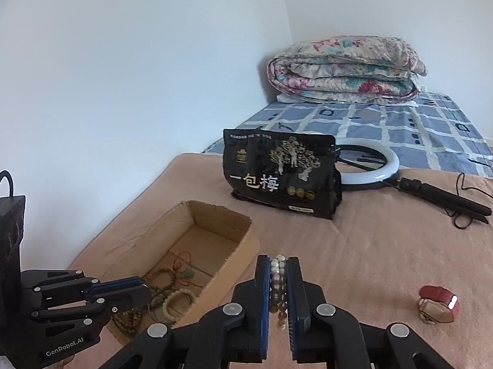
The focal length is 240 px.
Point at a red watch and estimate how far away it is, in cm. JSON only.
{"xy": [433, 311], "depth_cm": 23.7}
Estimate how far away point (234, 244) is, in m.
0.408
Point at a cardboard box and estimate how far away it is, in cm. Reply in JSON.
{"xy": [220, 239], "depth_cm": 42.4}
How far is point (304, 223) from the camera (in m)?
0.429
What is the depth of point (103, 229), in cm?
52.5
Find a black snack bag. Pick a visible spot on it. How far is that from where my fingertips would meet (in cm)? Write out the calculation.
Where the fingertips would meet: at (274, 265), depth ≈ 12.9 cm
Black snack bag: at (281, 170), depth ≈ 44.0 cm
Forward = object depth - fingertip depth = 44.0 - 12.9 = 31.1 cm
Right of the fingertips ≈ 1.5 cm
Down from the fingertips ≈ -8.9 cm
Total distance = sqrt(forward^2 + right^2 + down^2) = sqrt(31.1^2 + 1.5^2 + (-8.9)^2) = 32.4 cm
